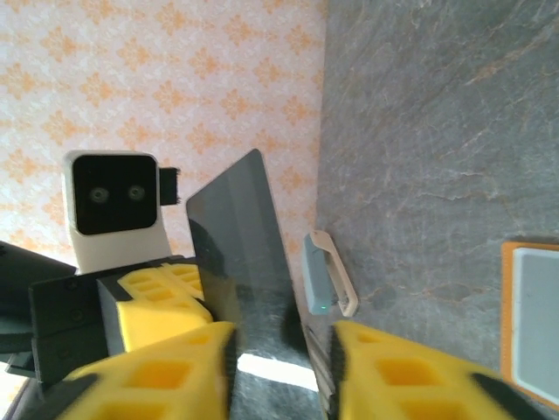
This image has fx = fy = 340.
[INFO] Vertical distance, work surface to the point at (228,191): 8.7 inches.
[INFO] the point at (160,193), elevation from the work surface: 9.8 inches.
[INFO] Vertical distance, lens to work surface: 9.1 inches.
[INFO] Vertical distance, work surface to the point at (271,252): 8.3 inches.
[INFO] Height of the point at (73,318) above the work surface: 11.2 inches.
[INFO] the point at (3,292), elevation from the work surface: 13.4 inches.
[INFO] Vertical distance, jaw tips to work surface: 8.1 inches.
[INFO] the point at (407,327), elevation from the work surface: 0.0 inches.
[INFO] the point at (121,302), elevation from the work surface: 10.1 inches.
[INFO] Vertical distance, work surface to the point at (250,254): 8.5 inches.
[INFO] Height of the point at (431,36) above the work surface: 0.0 inches.
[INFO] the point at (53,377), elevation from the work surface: 11.4 inches.
